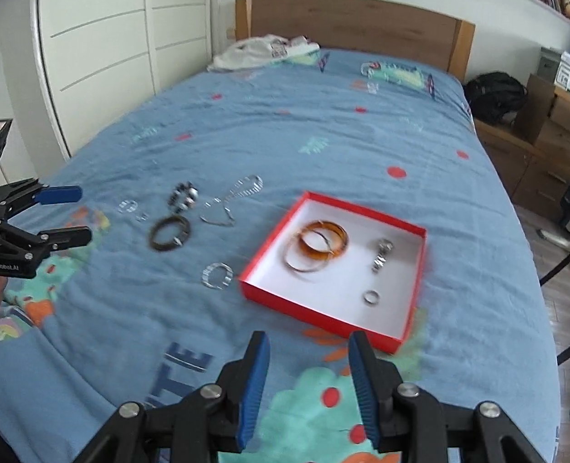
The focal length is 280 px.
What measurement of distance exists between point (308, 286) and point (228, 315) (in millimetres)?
112

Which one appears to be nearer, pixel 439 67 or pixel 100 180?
pixel 100 180

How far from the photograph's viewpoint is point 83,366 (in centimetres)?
28.3

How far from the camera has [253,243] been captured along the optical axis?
41.5 centimetres

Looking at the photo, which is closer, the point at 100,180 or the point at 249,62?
the point at 100,180

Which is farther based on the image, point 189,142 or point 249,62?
point 249,62

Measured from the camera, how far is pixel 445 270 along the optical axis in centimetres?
36.6

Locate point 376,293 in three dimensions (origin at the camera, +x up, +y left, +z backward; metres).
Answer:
(-0.081, -0.121, -0.350)

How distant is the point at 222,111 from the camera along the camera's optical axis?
836 mm

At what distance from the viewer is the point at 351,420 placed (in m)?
0.235

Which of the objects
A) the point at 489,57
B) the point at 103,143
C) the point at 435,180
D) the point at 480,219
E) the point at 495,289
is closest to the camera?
the point at 495,289

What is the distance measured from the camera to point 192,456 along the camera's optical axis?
4.7cm

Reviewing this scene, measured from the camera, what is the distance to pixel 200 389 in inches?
2.93

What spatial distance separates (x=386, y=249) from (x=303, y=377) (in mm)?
228

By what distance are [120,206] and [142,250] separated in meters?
0.158

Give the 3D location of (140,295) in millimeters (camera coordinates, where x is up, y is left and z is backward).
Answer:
(-88, 215, -366)

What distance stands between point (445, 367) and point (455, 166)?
1.830 feet

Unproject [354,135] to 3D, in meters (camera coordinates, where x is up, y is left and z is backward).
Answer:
(0.261, -0.180, -0.702)

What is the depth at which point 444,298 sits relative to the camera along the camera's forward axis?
33.1 cm

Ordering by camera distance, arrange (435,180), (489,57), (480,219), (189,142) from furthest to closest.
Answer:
(489,57)
(189,142)
(435,180)
(480,219)

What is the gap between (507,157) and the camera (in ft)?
3.960

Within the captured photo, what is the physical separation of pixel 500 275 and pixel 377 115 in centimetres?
64.9
